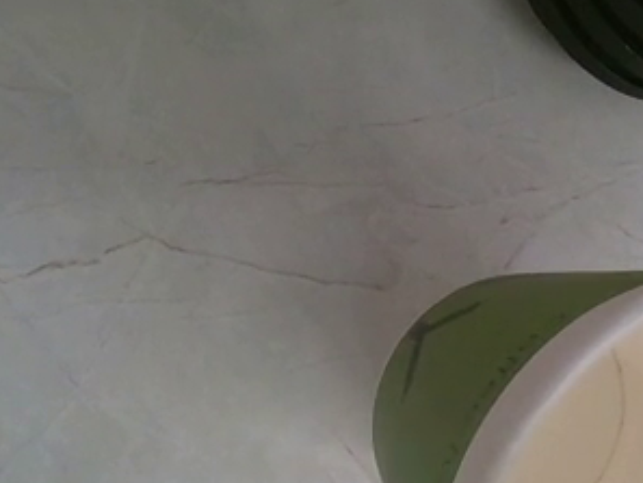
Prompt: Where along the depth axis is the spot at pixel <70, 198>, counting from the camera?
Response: 20.8 cm.

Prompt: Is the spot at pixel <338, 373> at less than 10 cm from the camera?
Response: No.

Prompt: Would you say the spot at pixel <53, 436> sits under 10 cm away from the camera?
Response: No.

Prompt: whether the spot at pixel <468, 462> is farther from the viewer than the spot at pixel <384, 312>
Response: No.

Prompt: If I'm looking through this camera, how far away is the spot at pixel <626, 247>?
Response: 23.4 cm.

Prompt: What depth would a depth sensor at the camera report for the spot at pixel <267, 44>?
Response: 21.7 cm.

